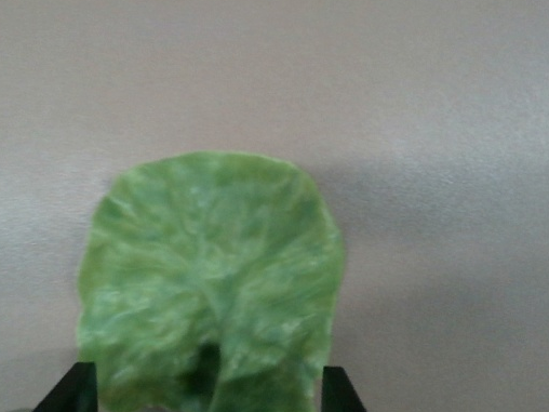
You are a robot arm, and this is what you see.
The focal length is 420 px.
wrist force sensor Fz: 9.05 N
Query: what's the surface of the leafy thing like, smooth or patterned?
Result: It has a mottled look with paler veins and patches running through it.
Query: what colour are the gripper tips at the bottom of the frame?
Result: The gripper tips are black.
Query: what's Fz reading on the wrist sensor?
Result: 9.05 N
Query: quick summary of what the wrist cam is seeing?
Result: A lettuce-like leaf sits on a plain, slightly shiny surface, with two dark gripper tips showing at the bottom edge.
Query: Robot, is the lettuce at 210,311 under 0.6 in from your finger tips? True or false?
Result: False.
